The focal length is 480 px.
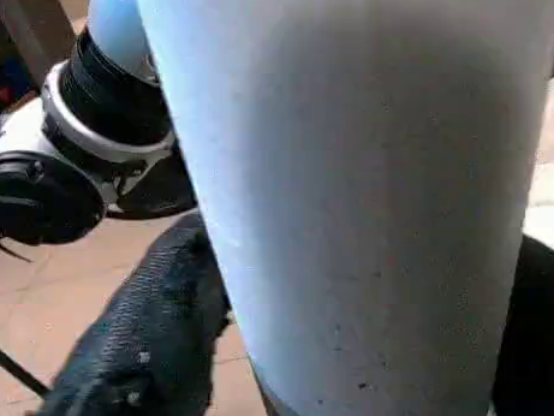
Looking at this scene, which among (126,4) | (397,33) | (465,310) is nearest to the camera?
(397,33)

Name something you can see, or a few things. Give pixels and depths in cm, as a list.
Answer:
- leg (375, 140): 4.5 cm

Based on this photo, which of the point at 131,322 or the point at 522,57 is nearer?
the point at 522,57

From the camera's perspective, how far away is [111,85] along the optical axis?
0.244m

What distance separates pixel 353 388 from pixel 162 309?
0.031 m

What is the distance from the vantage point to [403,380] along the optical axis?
0.065 m

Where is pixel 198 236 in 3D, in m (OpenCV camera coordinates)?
(-0.015, 0.005, 0.090)

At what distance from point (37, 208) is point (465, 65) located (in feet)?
0.930

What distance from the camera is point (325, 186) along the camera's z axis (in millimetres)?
48

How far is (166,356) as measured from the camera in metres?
0.068

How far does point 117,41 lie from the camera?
0.225 m

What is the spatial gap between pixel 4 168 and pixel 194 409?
0.244 m

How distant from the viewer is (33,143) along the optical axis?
10.63 inches

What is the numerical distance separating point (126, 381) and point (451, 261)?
4.3 cm

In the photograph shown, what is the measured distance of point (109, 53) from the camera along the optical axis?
0.230m

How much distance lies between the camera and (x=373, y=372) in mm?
64

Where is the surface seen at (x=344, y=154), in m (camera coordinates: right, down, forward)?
(0.006, -0.005, 0.046)

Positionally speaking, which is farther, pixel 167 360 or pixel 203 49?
pixel 167 360
